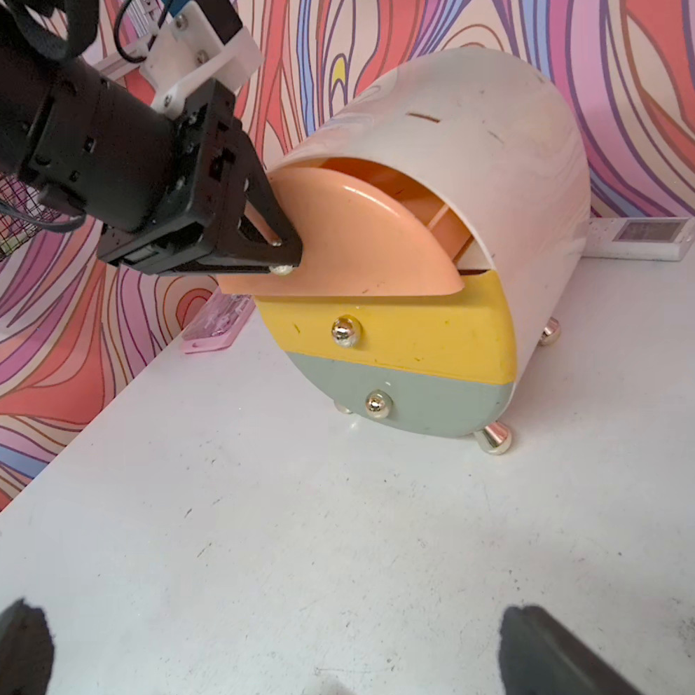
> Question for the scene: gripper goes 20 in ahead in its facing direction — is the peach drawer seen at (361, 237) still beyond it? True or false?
False.
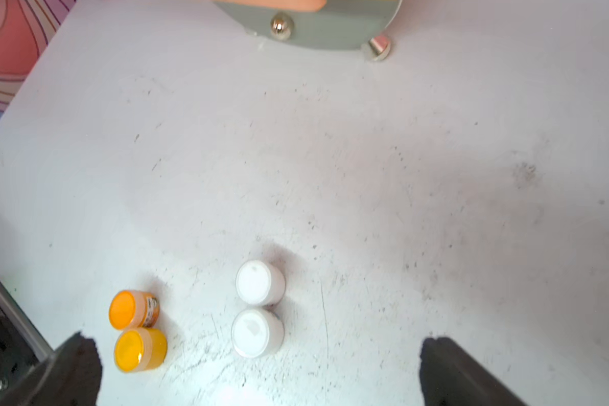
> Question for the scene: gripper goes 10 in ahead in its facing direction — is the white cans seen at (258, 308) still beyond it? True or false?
False.
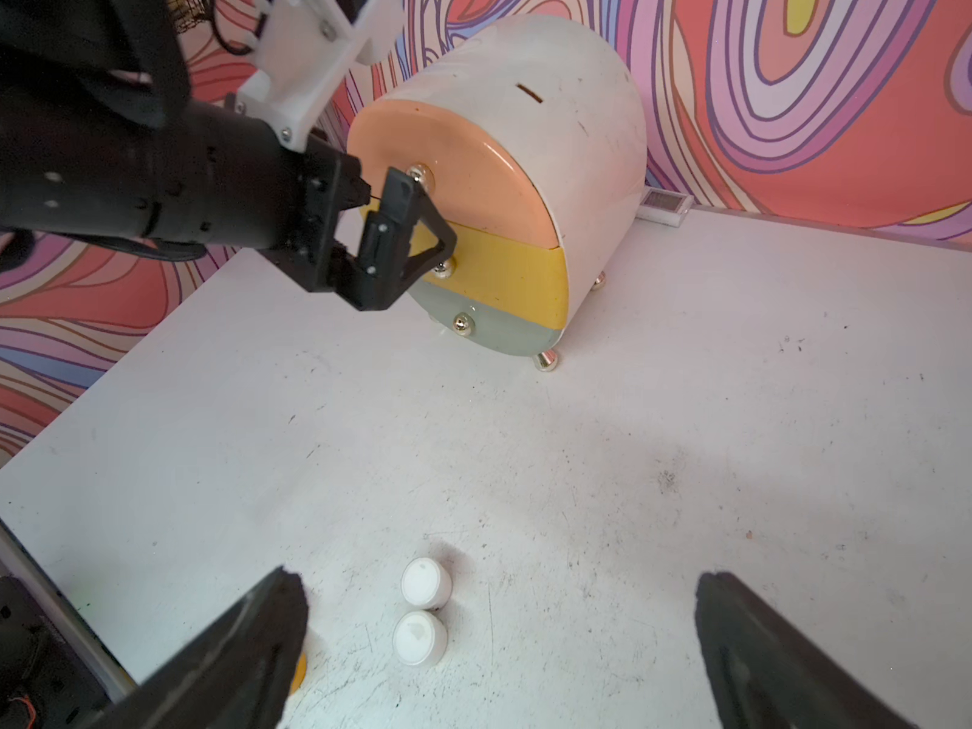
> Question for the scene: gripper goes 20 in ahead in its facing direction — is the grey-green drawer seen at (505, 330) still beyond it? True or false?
False.
